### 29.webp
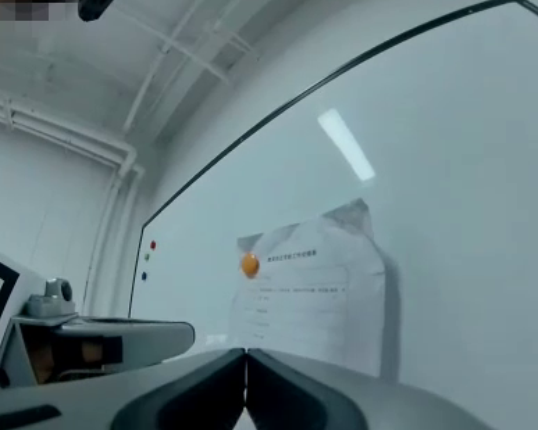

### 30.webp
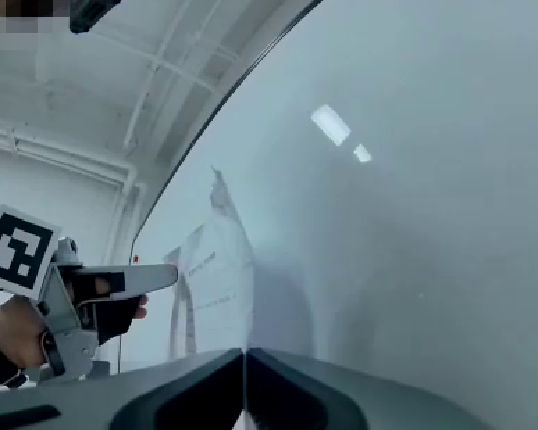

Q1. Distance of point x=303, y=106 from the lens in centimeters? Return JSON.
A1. {"value_cm": 14.8}

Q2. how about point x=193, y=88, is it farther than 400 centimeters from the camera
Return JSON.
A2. {"value": false}

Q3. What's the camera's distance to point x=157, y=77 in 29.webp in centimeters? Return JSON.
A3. {"value_cm": 171.8}

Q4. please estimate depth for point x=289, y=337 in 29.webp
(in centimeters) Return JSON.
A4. {"value_cm": 19.9}

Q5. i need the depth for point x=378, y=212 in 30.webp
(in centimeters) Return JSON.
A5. {"value_cm": 8.6}

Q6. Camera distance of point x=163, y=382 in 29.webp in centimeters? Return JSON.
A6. {"value_cm": 5.5}

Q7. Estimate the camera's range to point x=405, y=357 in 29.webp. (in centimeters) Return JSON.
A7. {"value_cm": 12.9}

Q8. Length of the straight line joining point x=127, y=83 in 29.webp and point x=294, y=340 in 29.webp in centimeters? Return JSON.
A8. {"value_cm": 285.4}

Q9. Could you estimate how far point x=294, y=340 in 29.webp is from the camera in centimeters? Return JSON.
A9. {"value_cm": 19.5}

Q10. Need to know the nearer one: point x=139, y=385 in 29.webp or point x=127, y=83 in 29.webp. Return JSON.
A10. {"value": "point x=139, y=385 in 29.webp"}

